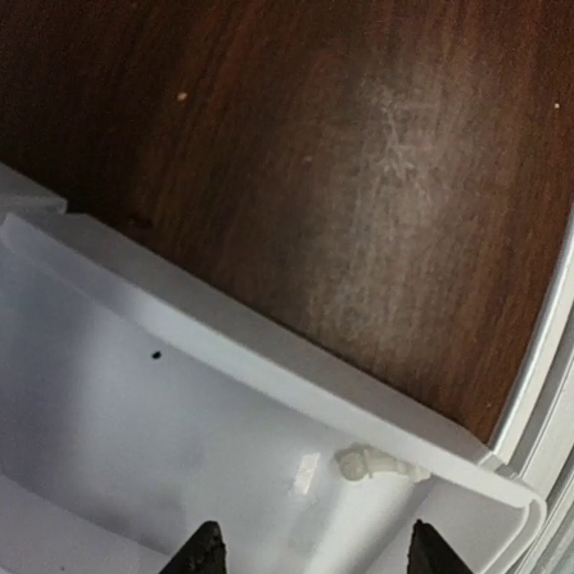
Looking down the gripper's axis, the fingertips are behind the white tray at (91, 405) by 21 mm.
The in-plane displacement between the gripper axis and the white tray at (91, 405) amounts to 60 mm left and 24 mm up.
